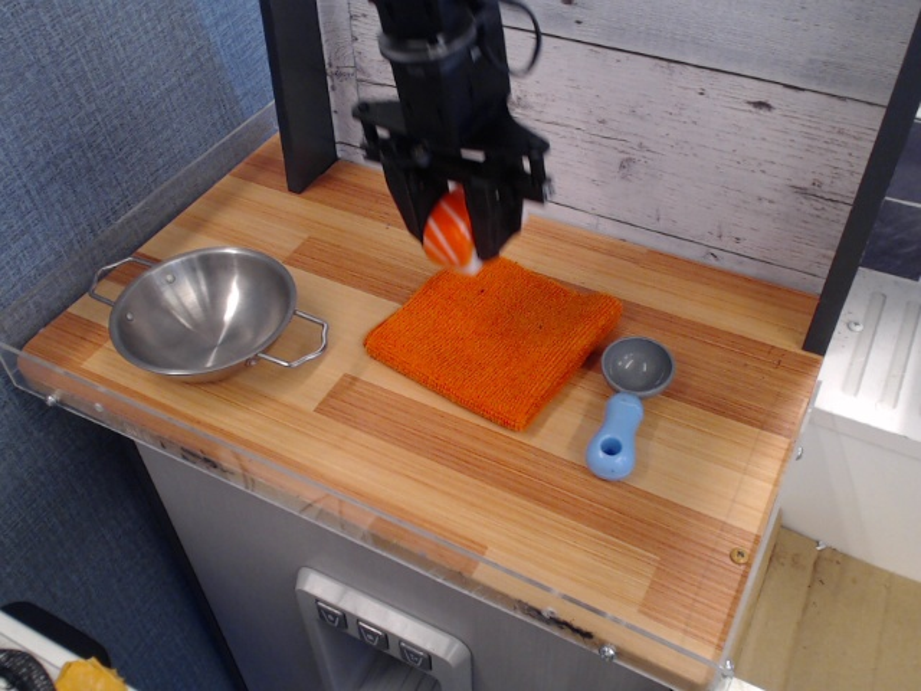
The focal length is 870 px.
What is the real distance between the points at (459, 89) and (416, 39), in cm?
2.9
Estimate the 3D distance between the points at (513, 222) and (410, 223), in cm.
5.1
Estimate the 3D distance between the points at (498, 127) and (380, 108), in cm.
6.1
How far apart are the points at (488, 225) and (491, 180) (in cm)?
2.4
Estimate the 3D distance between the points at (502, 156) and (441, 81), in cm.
4.1
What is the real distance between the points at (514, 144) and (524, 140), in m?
0.005
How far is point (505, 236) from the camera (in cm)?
42.5
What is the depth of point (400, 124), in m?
0.396
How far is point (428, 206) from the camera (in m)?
0.434
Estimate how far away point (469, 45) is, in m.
0.352
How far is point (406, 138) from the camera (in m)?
0.408
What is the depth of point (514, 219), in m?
0.422
